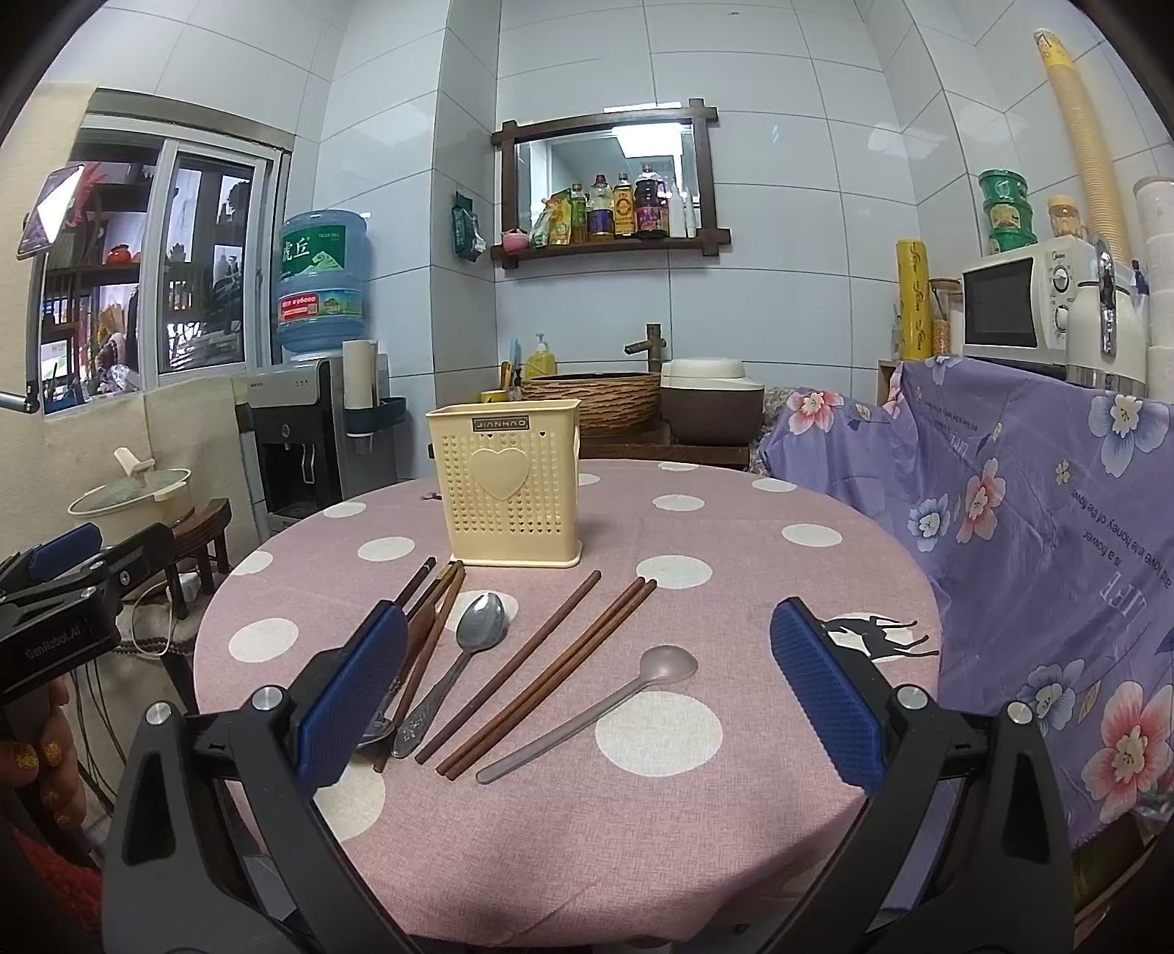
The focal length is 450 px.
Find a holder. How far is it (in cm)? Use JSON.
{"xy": [507, 483], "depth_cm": 41.5}
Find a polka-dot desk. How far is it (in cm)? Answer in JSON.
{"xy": [734, 807], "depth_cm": 16.3}
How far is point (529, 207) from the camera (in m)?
1.362
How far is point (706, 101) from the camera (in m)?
1.100
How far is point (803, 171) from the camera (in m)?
1.100
